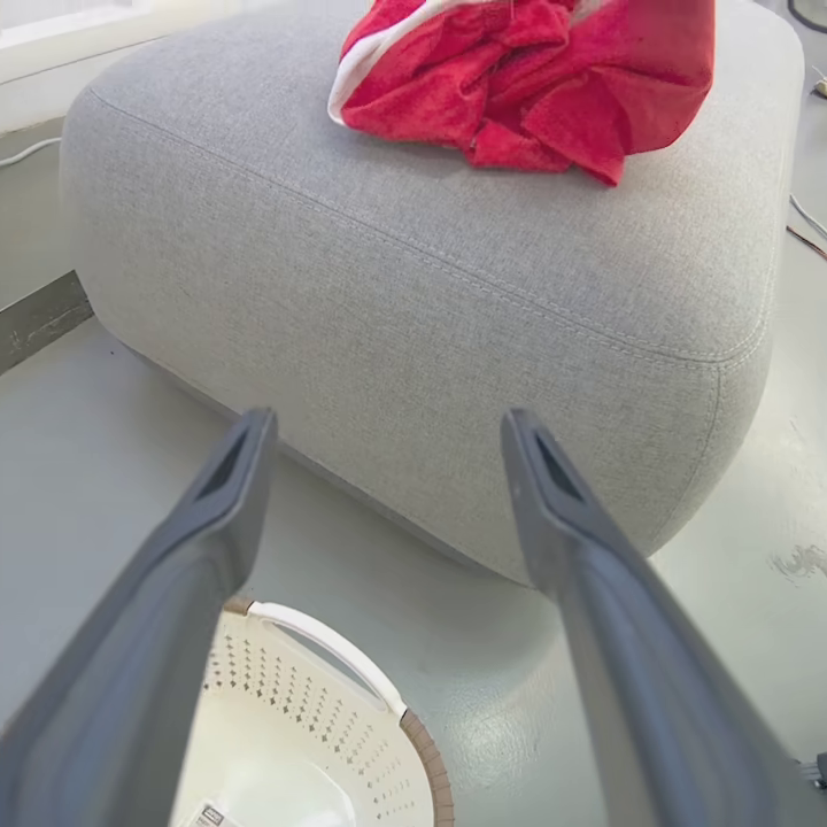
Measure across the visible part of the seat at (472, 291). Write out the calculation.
Actual size ≈ 52.1 cm
Edge pixels: (86, 291), (775, 291)
Apparent size = 775 − 86 = 689 px
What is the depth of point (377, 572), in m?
0.523
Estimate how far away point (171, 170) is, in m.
0.371
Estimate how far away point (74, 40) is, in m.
0.628
